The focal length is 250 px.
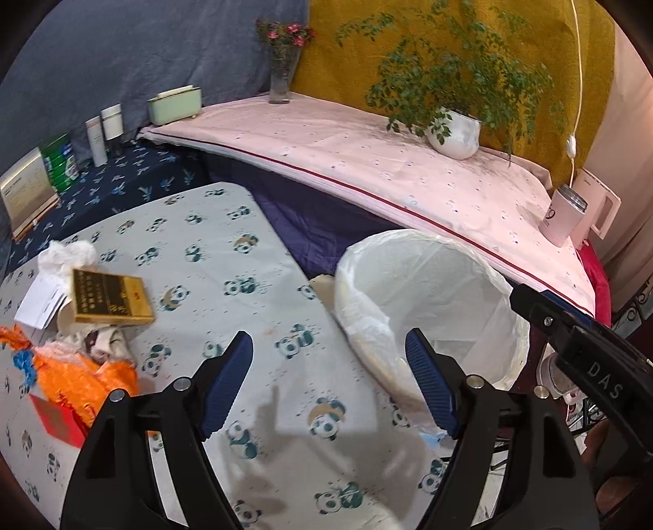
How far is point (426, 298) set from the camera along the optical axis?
0.41 m

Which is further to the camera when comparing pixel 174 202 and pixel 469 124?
pixel 469 124

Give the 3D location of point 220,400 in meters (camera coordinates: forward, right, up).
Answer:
(0.074, -0.038, -0.049)

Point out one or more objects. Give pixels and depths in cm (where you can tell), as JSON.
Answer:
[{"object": "bin", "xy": [482, 269], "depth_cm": 31.6}, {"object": "orange bag", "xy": [78, 379]}, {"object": "panda-print table", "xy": [204, 244], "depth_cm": 30.3}, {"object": "red packet", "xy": [57, 420]}]

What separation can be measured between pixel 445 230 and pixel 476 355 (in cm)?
19.2

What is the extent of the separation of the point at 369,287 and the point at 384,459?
0.26 meters

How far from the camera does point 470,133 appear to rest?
0.54 meters

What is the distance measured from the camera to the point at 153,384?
169mm

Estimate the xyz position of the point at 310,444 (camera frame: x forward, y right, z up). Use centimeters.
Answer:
(15.8, -1.3, -14.0)

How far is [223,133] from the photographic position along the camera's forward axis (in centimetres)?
50.9

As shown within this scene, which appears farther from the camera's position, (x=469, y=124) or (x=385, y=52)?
(x=385, y=52)

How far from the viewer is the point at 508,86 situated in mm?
463

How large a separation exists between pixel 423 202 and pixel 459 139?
0.38 m

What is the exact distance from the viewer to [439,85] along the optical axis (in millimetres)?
521

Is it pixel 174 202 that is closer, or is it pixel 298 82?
pixel 174 202

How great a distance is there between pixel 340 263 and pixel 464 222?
0.705ft

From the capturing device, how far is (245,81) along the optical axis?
906mm

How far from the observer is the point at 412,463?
0.15 metres
